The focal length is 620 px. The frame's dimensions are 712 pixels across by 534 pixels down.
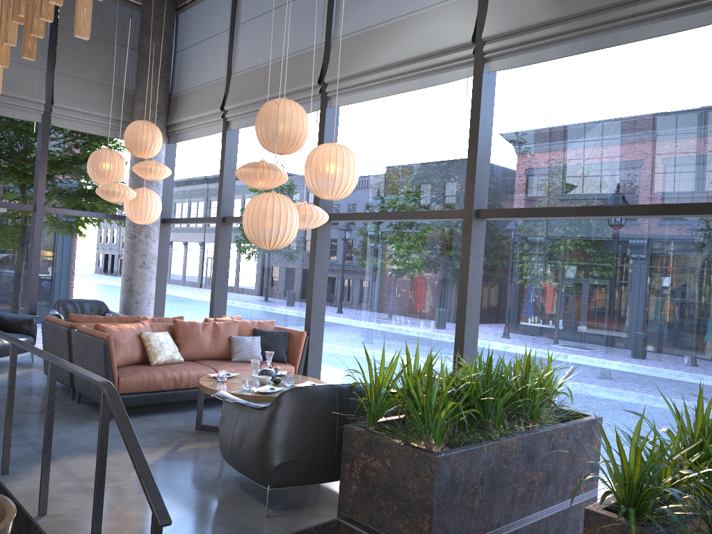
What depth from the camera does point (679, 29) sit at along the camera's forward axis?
4.13m

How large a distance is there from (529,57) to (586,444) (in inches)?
118

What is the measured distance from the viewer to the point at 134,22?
374 inches

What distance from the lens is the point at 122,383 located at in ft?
17.5

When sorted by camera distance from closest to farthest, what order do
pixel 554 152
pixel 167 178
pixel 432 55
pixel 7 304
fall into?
pixel 432 55, pixel 167 178, pixel 7 304, pixel 554 152

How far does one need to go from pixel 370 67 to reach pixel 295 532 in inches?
176

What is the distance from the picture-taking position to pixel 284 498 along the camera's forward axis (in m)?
3.81

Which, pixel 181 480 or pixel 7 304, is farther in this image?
pixel 7 304

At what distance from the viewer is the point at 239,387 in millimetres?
4998

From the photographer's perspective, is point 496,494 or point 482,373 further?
point 482,373

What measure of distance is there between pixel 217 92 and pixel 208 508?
6.30 meters

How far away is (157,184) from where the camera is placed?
9295 millimetres

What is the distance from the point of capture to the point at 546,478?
383cm

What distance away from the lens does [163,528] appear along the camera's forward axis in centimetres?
328

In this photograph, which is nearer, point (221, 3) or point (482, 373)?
point (482, 373)

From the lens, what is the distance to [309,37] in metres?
7.07

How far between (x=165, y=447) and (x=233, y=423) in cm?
116

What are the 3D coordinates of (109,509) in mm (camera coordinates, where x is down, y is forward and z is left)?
(1365, 3473, 1389)

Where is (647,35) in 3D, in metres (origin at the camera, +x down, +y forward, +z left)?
(-1.61, 4.28, -2.02)

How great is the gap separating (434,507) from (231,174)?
617 centimetres

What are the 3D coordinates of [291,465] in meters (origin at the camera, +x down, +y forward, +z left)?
(1.15, 3.57, 0.37)

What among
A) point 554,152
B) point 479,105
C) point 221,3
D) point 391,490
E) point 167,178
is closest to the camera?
point 391,490

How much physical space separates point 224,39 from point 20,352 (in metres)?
4.83
